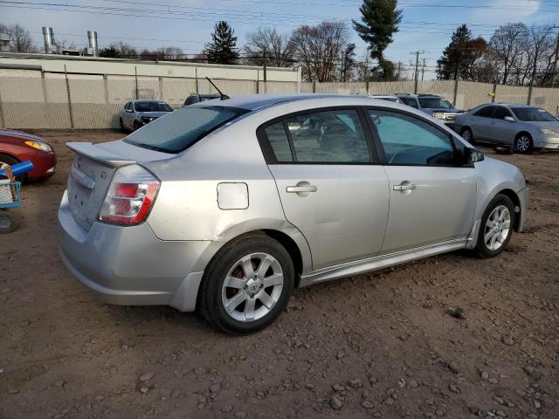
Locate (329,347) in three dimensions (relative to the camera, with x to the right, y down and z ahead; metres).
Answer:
(0.33, 0.91, 2.94)

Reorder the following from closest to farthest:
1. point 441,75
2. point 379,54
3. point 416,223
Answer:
point 416,223, point 379,54, point 441,75

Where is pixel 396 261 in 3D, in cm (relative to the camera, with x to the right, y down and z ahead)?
(97, 43, 371)

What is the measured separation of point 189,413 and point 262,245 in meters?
1.07

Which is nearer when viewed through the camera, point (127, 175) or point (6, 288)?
point (127, 175)

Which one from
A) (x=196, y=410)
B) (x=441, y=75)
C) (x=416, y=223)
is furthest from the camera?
(x=441, y=75)

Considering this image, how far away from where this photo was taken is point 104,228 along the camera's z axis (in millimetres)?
2637

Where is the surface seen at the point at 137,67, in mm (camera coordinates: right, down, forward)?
(-10443, -10443, 33000)

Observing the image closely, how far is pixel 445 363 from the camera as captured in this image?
110 inches

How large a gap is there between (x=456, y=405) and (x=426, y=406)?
6.5 inches

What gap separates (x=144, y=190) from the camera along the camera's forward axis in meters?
2.58

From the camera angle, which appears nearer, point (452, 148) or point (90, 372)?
point (90, 372)

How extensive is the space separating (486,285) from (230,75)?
113 feet

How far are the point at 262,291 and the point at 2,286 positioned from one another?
2.29 meters

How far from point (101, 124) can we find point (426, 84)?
2168cm

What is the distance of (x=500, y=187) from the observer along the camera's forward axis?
14.3 feet

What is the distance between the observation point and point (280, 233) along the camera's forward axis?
303cm

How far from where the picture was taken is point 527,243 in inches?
199

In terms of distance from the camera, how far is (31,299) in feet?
11.5

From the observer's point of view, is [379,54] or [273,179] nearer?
[273,179]

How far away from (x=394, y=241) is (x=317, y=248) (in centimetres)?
79

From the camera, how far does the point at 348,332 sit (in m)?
3.13

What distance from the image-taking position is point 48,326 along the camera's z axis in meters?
3.14
